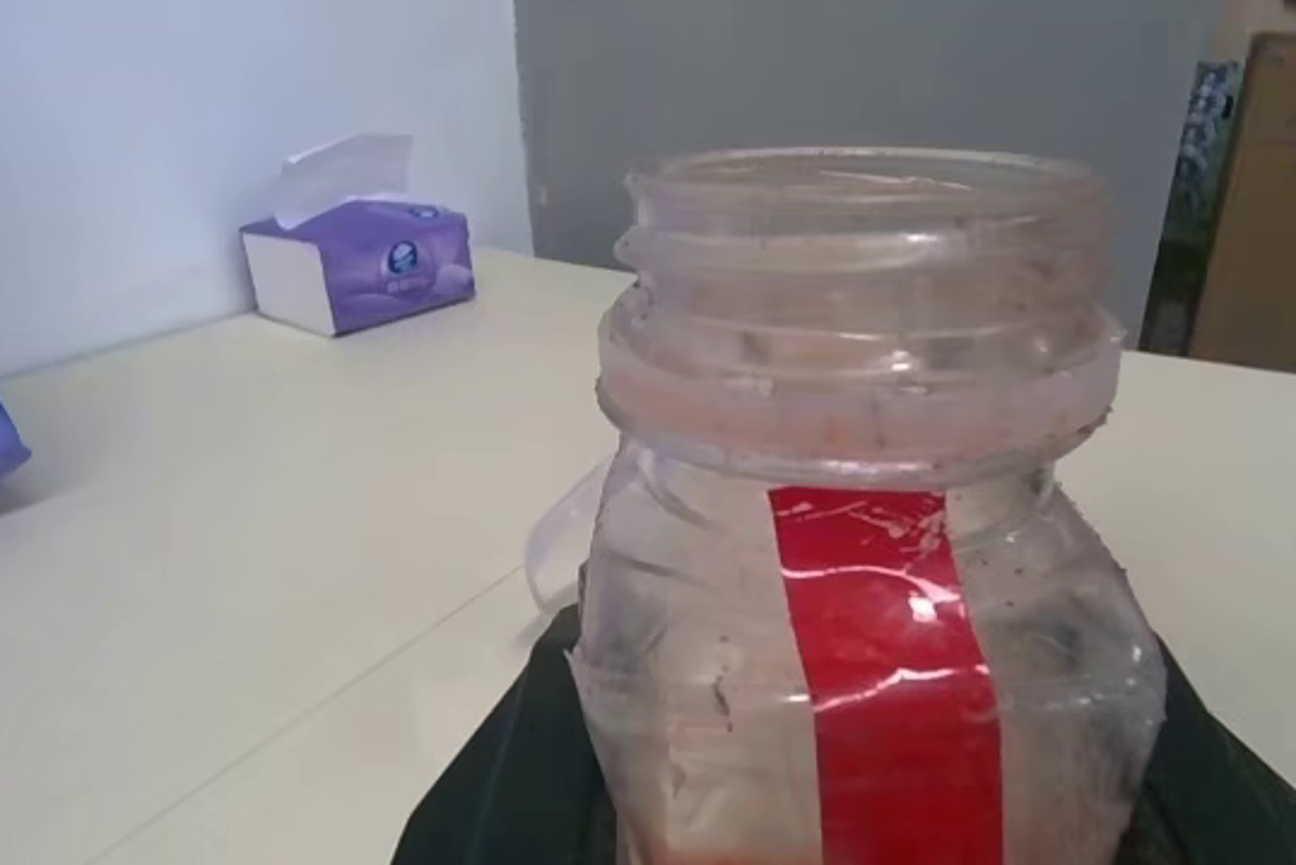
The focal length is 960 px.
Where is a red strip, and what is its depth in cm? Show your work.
Location: (906, 731)
Edge pixels: (820, 792), (1000, 772)
Size in pixels = sqrt((1000 - 820)^2 + (792 - 772)^2) = 181 px
Physical size ≈ 1.1 cm
Depth = focal length * physical size / size in pixels = 960 * 1.1 / 181 = 5.8 cm
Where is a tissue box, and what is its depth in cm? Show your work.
Location: (376, 261)
Edge pixels: (256, 288), (467, 240)
Size in pixels = sqrt((467 - 256)^2 + (288 - 240)^2) = 216 px
Physical size ≈ 14.2 cm
Depth = focal length * physical size / size in pixels = 960 * 14.2 / 216 = 63.1 cm
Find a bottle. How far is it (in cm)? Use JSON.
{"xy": [870, 663], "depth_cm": 6.0}
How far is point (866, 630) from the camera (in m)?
0.062
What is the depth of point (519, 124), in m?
0.820
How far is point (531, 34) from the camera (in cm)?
79.2
